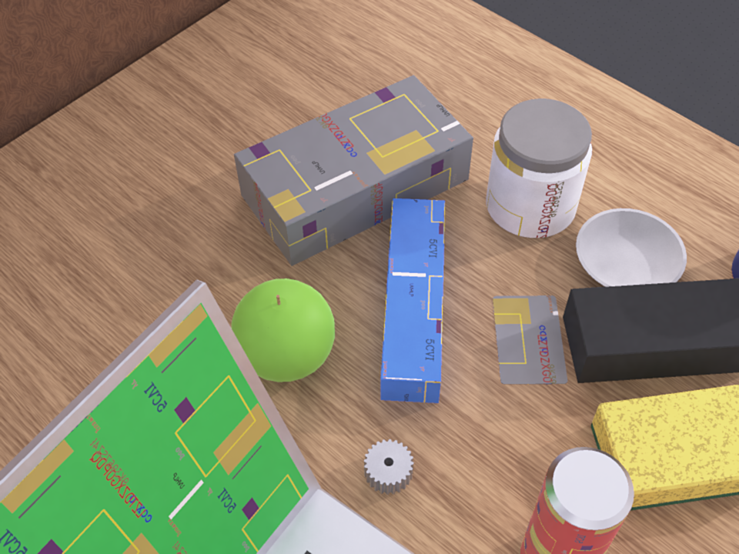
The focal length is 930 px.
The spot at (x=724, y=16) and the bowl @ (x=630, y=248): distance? 147.7 cm
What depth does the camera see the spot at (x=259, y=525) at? 64.8 cm
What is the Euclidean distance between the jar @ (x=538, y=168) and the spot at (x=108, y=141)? 42.4 cm
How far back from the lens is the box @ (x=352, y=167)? 81.5 cm
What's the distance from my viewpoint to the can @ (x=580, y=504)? 55.4 cm
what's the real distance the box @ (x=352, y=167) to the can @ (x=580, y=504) 37.5 cm
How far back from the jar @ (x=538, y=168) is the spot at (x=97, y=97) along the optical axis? 18.6 cm
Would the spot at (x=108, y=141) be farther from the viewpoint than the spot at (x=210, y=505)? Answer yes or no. Yes
